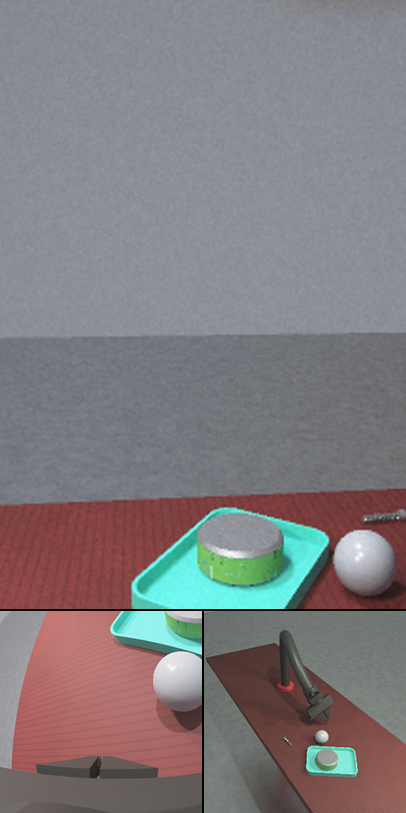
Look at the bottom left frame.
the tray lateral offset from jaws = Right: 8 centimetres
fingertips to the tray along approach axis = 7 centimetres
